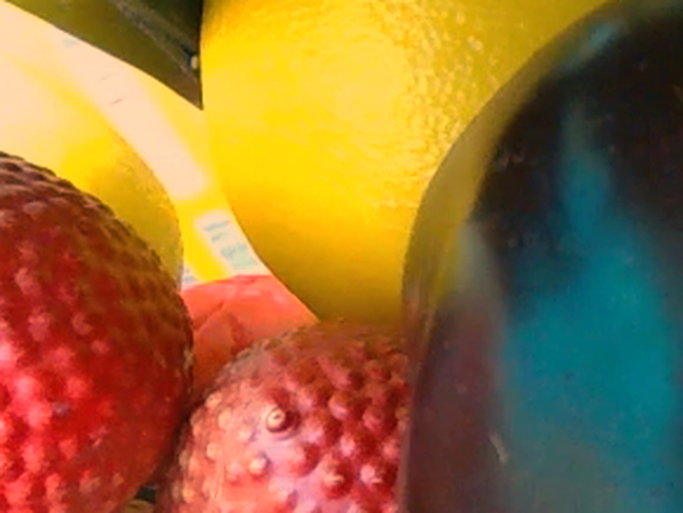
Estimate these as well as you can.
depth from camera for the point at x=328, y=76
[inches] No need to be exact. 3 inches
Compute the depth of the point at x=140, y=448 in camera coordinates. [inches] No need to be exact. 3 inches
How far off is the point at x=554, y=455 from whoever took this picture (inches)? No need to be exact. 2 inches
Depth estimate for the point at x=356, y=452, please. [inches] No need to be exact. 3 inches
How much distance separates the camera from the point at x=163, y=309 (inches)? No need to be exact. 3 inches
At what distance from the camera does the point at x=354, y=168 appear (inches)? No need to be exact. 3 inches
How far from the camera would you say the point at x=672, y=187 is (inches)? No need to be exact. 2 inches
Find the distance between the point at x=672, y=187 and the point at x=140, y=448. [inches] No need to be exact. 2 inches
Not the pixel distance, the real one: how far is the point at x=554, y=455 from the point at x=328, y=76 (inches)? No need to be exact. 2 inches
